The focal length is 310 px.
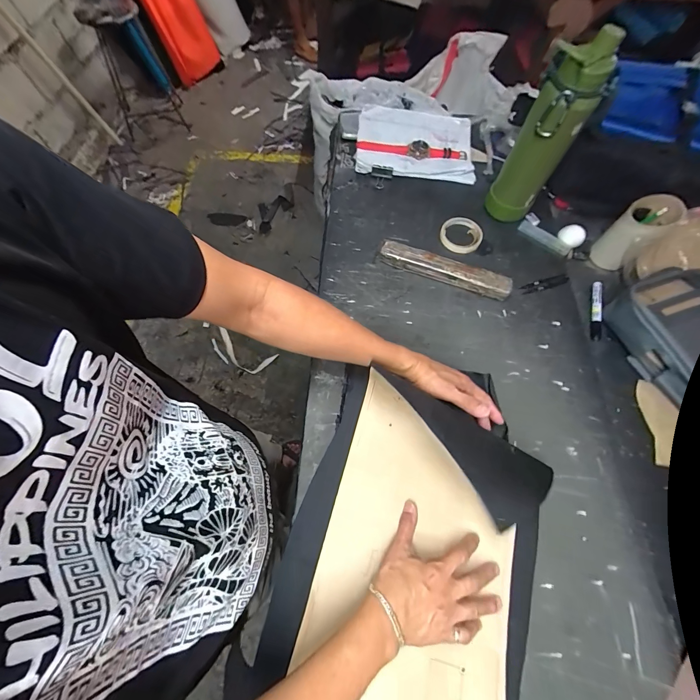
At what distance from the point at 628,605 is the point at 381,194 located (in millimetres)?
827

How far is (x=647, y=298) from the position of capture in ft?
1.900

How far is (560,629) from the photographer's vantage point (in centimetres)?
41.8

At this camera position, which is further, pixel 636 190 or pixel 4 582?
pixel 636 190

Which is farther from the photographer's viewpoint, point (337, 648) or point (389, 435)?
point (389, 435)

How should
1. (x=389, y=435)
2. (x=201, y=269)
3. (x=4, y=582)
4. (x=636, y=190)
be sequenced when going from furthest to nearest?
(x=636, y=190) → (x=389, y=435) → (x=201, y=269) → (x=4, y=582)

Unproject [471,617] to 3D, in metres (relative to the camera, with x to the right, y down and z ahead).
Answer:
(0.151, 0.333, 0.390)

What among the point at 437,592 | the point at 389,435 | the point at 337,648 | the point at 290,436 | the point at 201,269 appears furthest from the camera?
the point at 290,436

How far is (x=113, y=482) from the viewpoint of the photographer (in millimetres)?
214

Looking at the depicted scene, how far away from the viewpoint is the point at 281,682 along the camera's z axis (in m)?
0.297

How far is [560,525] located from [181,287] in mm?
590

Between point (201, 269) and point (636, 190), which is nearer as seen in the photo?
point (201, 269)

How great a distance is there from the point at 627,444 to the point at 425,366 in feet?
1.284

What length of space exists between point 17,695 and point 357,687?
0.300m

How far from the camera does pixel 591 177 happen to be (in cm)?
66.2

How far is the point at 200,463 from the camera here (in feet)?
0.959

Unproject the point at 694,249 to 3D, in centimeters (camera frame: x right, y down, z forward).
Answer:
(80.6, -23.5, 73.4)

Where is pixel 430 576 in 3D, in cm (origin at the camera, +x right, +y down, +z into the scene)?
(9.9, 28.0, 38.9)

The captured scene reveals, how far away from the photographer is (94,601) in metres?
0.160

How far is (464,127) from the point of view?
809 millimetres

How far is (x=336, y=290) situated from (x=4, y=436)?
507 mm

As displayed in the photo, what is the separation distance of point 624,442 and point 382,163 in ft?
2.490

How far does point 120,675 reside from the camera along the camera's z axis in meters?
0.190
